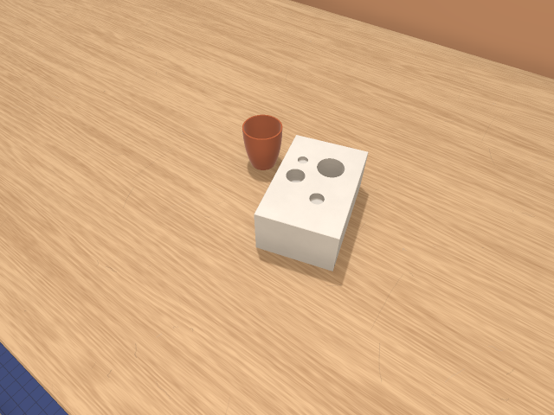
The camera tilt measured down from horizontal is 50 deg.
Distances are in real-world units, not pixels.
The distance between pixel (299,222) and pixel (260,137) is 0.200m.
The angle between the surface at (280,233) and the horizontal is 90 deg.
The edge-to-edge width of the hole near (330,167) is 0.035m.
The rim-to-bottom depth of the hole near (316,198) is 0.008m.
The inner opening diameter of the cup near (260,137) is 0.051m.
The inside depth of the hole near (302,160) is 0.005m.
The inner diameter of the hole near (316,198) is 0.018m.
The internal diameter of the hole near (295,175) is 0.024m.
